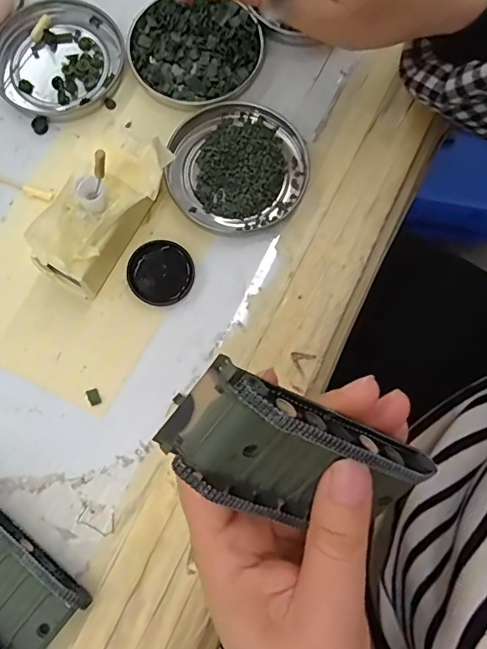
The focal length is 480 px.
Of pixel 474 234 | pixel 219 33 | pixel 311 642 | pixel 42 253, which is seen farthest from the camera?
pixel 474 234

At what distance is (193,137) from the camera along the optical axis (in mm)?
283

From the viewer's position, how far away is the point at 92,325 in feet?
0.840

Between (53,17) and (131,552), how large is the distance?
1.029 feet

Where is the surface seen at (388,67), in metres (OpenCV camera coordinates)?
(0.082, -0.148, 0.289)

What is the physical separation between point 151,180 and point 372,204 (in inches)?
5.01

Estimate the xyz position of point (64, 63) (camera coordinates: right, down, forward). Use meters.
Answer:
(-0.109, -0.159, 0.283)

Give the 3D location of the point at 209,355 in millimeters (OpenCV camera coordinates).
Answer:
(-19, 17, 258)

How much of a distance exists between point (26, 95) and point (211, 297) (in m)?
0.168

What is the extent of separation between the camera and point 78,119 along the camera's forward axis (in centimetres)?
27.9

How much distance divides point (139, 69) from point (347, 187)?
14.1 centimetres

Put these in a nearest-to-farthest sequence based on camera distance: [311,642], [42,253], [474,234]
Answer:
1. [311,642]
2. [42,253]
3. [474,234]

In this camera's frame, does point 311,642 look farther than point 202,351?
No

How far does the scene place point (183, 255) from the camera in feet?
0.859

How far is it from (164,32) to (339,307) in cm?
19.8

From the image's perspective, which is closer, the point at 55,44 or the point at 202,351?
the point at 202,351

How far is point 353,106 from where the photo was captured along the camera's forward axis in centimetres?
29.1

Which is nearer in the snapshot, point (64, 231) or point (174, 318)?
point (64, 231)

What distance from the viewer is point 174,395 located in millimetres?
253

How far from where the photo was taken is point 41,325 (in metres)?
0.253

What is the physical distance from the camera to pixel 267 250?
271 millimetres

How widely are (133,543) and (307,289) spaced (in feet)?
0.521

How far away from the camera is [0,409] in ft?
0.796
